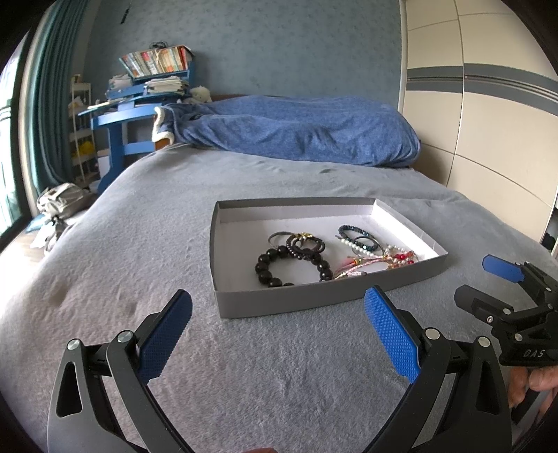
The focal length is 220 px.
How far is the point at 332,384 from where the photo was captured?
12.3 cm

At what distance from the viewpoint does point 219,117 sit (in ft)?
3.006

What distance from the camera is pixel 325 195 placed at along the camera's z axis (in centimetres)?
48.8

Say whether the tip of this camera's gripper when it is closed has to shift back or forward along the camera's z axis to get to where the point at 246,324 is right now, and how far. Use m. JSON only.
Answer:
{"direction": "forward", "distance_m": 0.040}

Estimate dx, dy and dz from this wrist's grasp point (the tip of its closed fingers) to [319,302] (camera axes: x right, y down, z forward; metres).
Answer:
(0.037, 0.031, 0.056)

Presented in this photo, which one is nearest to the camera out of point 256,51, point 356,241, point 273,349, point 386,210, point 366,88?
point 273,349

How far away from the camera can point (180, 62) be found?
1.100m

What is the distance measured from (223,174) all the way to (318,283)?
1.567ft

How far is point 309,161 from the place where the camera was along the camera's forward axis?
914 mm

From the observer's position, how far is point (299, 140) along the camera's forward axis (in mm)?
937

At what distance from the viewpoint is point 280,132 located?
0.928m

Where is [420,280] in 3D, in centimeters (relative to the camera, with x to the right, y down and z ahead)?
(18.1, 6.4, 22.7)

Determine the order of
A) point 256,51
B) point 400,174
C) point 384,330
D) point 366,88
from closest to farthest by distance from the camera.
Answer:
point 384,330
point 400,174
point 256,51
point 366,88

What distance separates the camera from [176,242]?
0.268 meters

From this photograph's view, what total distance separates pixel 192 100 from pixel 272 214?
1.496 metres

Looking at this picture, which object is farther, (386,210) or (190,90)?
(190,90)

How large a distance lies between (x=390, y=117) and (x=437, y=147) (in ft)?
2.429

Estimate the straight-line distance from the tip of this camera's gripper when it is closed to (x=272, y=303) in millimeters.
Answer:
48

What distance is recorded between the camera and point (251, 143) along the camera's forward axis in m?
0.924

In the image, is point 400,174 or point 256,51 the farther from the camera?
point 256,51

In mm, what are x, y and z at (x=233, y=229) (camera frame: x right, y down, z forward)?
(-66, -2, 308)

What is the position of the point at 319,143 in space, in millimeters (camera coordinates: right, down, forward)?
(189, -411, 945)

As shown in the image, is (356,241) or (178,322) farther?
(356,241)

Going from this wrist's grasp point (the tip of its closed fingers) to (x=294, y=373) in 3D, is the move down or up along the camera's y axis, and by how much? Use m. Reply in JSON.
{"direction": "down", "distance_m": 0.070}

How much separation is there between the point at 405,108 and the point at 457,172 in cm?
89.7

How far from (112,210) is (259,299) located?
340 mm

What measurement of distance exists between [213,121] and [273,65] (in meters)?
0.975
